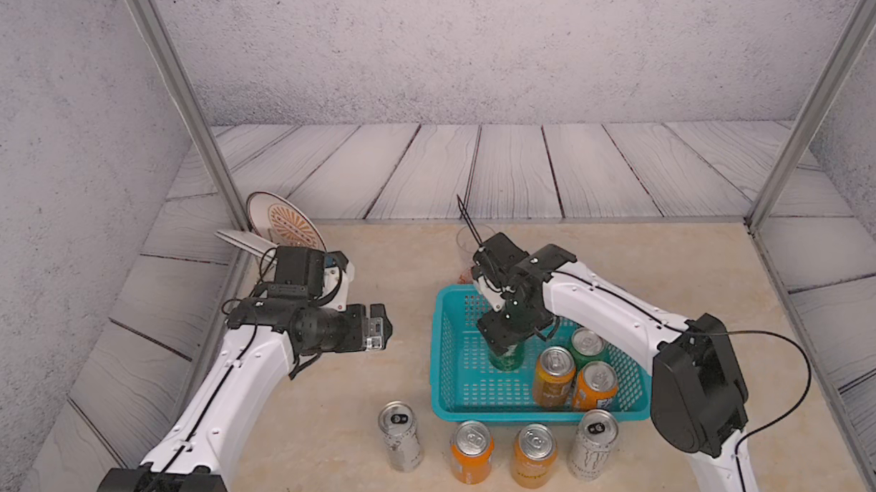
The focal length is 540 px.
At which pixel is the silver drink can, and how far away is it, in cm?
(397, 420), 77.9 cm
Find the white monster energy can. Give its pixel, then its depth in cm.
(594, 441), 76.5 cm
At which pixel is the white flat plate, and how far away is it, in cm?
(245, 243), 92.0 cm
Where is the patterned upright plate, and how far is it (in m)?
(271, 217), 1.059 m
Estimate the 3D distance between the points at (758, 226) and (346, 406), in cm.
99.5
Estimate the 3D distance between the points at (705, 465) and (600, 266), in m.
0.59
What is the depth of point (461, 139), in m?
1.10
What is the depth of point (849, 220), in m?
0.97
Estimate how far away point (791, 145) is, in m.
1.09
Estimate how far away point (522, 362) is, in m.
1.00
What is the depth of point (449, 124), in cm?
107.6
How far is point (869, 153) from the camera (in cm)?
92.2
